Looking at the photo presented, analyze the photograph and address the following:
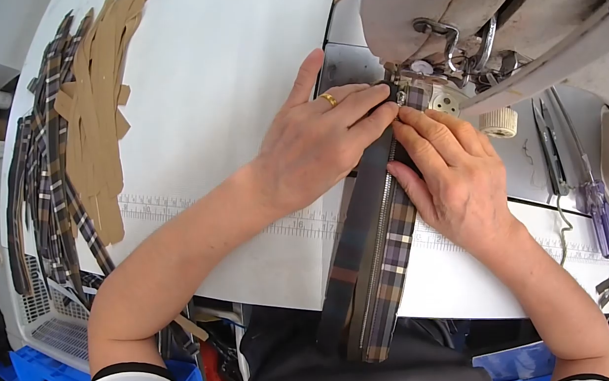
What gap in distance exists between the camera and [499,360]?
0.48 metres

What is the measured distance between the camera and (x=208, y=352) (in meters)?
0.83

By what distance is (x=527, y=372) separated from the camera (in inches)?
18.34

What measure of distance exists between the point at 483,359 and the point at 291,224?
563 mm

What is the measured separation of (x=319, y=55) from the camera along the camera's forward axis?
0.20 metres

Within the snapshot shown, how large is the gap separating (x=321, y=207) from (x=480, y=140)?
143 millimetres

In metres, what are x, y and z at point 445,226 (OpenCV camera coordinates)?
(0.108, 0.026, 0.216)

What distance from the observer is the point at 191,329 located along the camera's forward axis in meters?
0.53

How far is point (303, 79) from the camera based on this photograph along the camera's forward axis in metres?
0.20

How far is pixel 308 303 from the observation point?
255mm

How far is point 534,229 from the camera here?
24.0 cm

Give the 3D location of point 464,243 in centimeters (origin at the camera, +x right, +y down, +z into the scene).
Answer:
(12.7, 4.1, 21.7)

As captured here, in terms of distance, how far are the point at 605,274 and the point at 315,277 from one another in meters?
0.36

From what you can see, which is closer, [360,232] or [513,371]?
[360,232]

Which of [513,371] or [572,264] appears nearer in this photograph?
[572,264]

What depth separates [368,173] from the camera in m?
0.23

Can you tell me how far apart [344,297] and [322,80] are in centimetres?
19.0

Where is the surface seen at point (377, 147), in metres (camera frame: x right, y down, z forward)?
(0.056, -0.034, 0.230)

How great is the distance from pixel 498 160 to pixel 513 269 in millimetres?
94

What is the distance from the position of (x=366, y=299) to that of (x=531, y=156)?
216 mm
